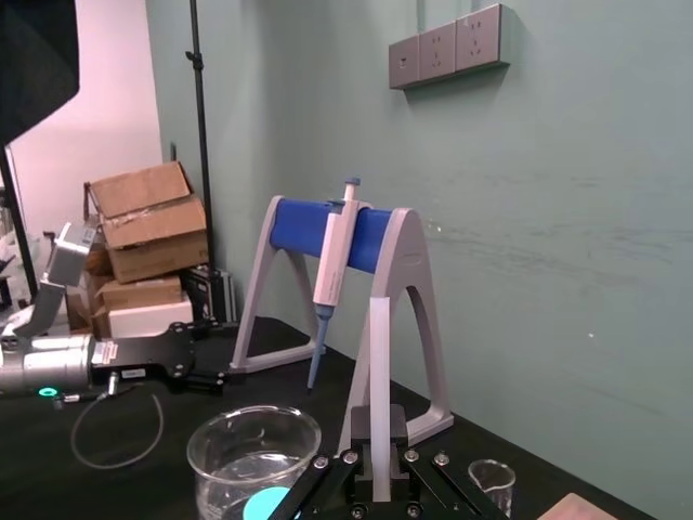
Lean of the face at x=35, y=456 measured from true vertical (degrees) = 90
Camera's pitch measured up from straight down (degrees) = 79
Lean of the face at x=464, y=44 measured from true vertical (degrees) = 1
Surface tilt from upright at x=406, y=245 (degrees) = 1
